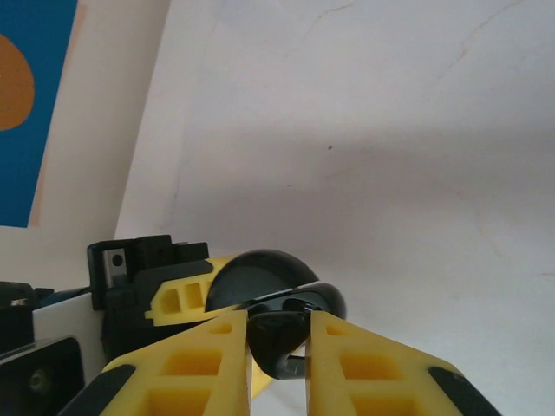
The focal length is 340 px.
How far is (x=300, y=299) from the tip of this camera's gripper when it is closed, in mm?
16

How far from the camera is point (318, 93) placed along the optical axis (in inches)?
12.57

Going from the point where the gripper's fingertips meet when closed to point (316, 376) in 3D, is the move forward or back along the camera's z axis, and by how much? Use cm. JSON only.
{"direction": "back", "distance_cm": 3.0}

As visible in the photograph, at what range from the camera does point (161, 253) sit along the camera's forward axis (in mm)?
194

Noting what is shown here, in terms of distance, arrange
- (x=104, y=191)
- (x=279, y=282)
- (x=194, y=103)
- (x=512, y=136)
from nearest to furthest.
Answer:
(x=279, y=282) < (x=512, y=136) < (x=194, y=103) < (x=104, y=191)

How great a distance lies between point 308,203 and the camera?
306mm

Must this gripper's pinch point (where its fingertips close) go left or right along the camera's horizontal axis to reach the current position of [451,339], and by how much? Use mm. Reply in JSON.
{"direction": "right", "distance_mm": 107}

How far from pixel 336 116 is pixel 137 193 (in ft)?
1.362

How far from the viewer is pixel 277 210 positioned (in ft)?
1.091

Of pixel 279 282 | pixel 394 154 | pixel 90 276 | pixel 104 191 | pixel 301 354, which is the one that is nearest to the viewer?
pixel 301 354

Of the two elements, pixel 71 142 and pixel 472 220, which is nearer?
pixel 472 220

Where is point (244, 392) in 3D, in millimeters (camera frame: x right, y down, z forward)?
(-6, 36, 65)

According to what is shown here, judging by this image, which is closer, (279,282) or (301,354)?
(301,354)

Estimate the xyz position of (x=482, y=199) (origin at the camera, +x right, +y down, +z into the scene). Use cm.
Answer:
(12.8, -0.4, 20.7)

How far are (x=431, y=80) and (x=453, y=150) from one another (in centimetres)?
5.7

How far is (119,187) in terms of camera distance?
68.9cm

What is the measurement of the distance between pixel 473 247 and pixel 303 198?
0.145 meters

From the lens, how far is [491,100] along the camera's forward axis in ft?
0.696

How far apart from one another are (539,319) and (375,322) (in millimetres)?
97

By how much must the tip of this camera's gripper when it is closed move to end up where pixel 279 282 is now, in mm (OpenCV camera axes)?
(0, -9, 20)

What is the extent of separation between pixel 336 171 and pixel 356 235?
0.195 ft

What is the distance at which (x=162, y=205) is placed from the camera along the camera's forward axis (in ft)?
1.680

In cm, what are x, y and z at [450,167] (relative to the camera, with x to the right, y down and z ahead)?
(11.6, -2.6, 22.3)

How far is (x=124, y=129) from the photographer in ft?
2.224

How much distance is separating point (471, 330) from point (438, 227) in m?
0.065

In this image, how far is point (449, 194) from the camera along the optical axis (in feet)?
0.725

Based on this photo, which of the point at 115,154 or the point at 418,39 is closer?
the point at 418,39
